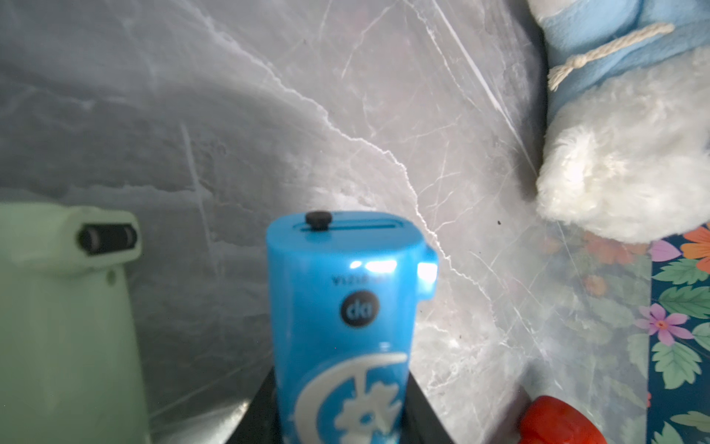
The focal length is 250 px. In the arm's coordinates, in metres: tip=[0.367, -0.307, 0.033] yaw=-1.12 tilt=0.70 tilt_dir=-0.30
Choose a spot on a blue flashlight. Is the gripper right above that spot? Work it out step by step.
Blue flashlight: pixel (345, 308)
Spot straight below the gripper: (323, 344)
Offset right in the image: about -0.021 m (as if seen from straight overhead; perspective puts the point's pixel right of the landing spot)
Offset up in the image: about 0.032 m
Image right, in the arm's axes = (cos(yaw), sin(yaw)) = (cos(-1.12), sin(-1.12)) = (0.436, -0.900)
Image up, in the arm's axes = (-sin(yaw), cos(yaw)) = (0.900, 0.436)
Move = offset right * image right + offset up * image up = -0.021 * (0.436, -0.900) + 0.032 * (0.900, 0.436) = (0.020, 0.033) m
Goal = tip + move = (0.367, -0.307) + (0.020, 0.033) = (0.387, -0.274) m
Length of the move = sqrt(0.020^2 + 0.033^2) = 0.039 m
Lined up (within 0.02 m)? 0.039 >= 0.02, so no
